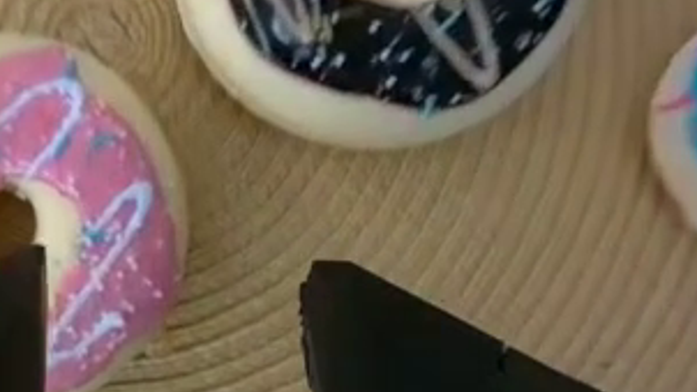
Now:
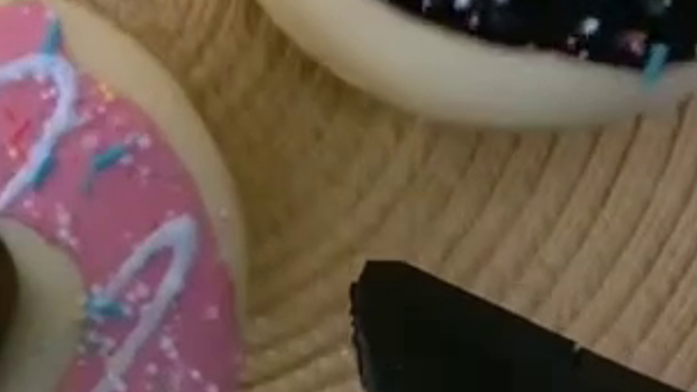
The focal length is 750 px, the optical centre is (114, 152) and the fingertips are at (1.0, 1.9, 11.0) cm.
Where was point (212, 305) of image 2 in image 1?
[160, 239]
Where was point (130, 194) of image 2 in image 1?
[112, 165]
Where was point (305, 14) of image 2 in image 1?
[225, 68]
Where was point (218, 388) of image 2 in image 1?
[162, 293]
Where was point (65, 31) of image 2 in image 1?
[79, 66]
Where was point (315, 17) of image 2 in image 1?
[230, 69]
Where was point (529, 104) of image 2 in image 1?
[353, 130]
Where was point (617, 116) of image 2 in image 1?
[412, 140]
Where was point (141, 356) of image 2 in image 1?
[114, 266]
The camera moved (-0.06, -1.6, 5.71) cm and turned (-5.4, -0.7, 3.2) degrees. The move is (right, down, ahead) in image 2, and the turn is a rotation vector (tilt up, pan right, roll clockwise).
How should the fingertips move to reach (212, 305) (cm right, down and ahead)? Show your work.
Same point in image 1: (160, 239)
Lens distortion: small
Corrected for the turn = (160, 239) rotated by (5.4, 0.7, -3.2) degrees = (172, 165)
Parallax in y = 165 - 305 = -140 px
Pixels from centre = 165 - 152 = 13 px
Depth = (focal length * move down - pixels from centre * move ahead) / parallax = (750 * (-1.6) - 13 * 5.71) / (-140) = (-1200 - 74.23) / (-140) = -1274.23 / (-140) = 9.1 cm
Right of the camera = (x - centre x) * depth / focal length = (212 - 114) * 9.1 / 750 = 1.2 cm
Down from the camera = (y - centre y) * depth / focal length = (305 - 152) * 9.1 / 750 = 1.9 cm
Offset = (right, down, depth) - fingertips = (1.2, 1.9, 9.1) - (1.0, 1.9, 11.0) = (0.2, 0.0, -1.9) cm
Would closing now pinch that exact spot? yes
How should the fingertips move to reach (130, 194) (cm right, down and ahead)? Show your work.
Same point in image 1: (112, 165)
Lens distortion: small
Corrected for the turn = (112, 165) rotated by (5.4, 0.7, -3.2) degrees = (120, 94)
Parallax in y = 94 - 194 = -100 px
Pixels from centre = 94 - 152 = -58 px
Depth = (focal length * move down - pixels from centre * move ahead) / parallax = (750 * (-1.6) - (-58) * 5.71) / (-100) = (-1200 - (-331.18)) / (-100) = -868.82 / (-100) = 8.7 cm
Right of the camera = (x - centre x) * depth / focal length = (130 - 114) * 8.7 / 750 = 0.2 cm
Down from the camera = (y - centre y) * depth / focal length = (194 - 152) * 8.7 / 750 = 0.5 cm
Offset = (right, down, depth) - fingertips = (0.2, 0.5, 8.7) - (1.0, 1.9, 11.0) = (-0.8, -1.4, -2.3) cm
Would closing now pinch that exact spot? no
